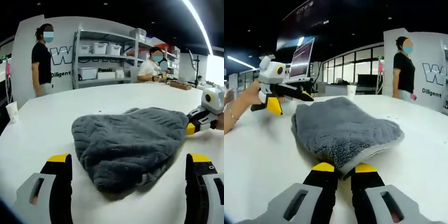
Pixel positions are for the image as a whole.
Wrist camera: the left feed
Q1. Let me know the depth of the white table @ (47, 116). Round it.
A1. 35 cm.

Q2. Pick the farther one: the point at (173, 134) or the point at (68, 77).
A2. The point at (68, 77).

Q3. What's the camera's distance to the point at (142, 176)? Round it.
A3. 10 cm.

